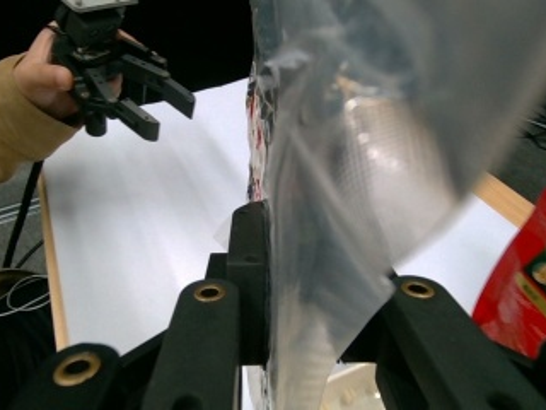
The surface at 442,279 sits 40.2 cm from the camera.
From the camera's viewpoint, the closer of the surface at 87,183 and the surface at 57,111 is the surface at 57,111.
The distance from the camera to the surface at 154,282 is 39.8 cm.
Of the surface at 38,149 and the surface at 214,301, the one with the larger depth is the surface at 38,149.
